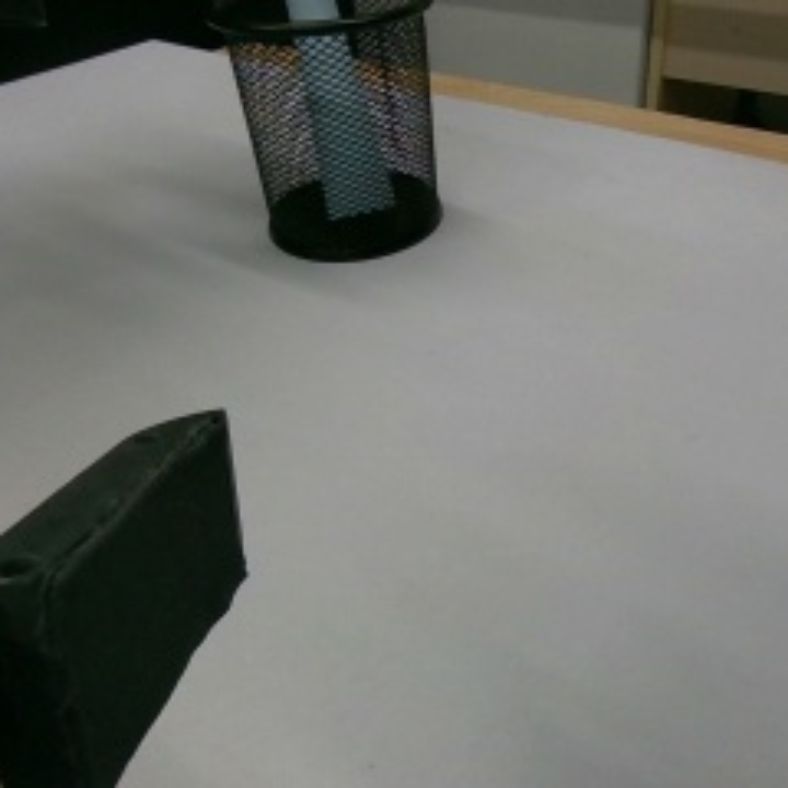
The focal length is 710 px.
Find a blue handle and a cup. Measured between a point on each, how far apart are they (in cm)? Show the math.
Blue handle: pixel (339, 123), depth ≈ 28.4 cm
Cup: pixel (408, 155), depth ≈ 30.6 cm
Offset across the image ≈ 2.6 cm
Depth offset = 30.6 - 28.4 = 2.2 cm
Total distance = √(offset across the image² + depth offset²) = √(2.6² + 2.2²) = 3.4 cm
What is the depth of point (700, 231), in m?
0.33
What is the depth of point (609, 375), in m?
0.25
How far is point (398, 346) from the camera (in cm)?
27.0
